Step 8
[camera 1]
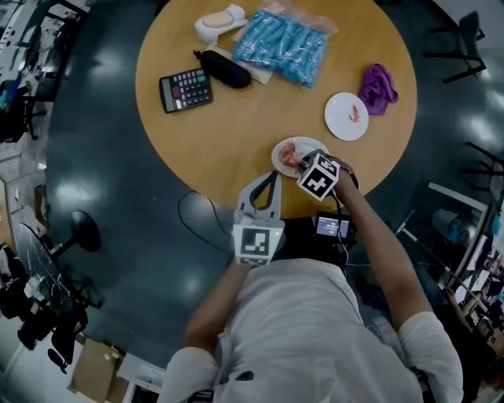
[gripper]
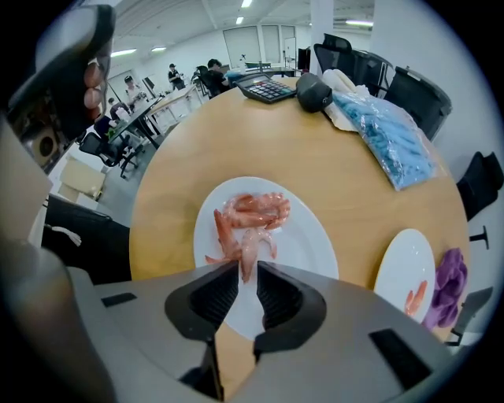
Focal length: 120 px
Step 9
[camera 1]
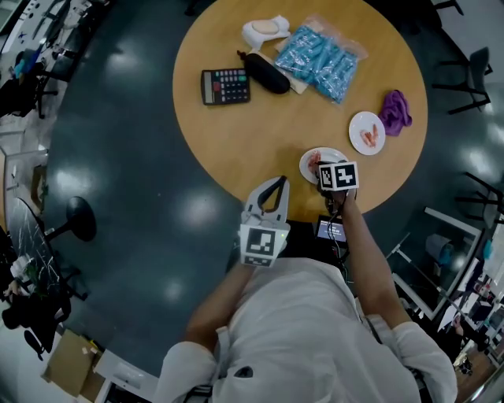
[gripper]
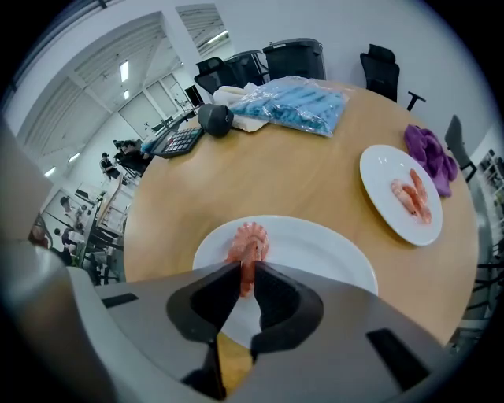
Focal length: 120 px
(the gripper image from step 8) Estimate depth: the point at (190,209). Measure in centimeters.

14.8 centimetres

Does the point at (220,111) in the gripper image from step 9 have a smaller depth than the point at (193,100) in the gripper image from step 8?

yes

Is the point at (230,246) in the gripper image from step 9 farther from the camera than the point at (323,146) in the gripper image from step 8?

no

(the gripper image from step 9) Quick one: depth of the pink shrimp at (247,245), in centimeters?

11.9 centimetres

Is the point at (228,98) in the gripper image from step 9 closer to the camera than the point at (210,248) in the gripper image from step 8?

no

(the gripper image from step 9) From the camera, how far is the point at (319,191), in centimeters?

12.8 centimetres

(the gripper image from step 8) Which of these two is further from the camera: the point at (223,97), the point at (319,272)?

the point at (223,97)

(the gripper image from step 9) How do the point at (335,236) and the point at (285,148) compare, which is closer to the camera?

the point at (335,236)

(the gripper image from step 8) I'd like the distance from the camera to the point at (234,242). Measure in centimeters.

11.3 centimetres

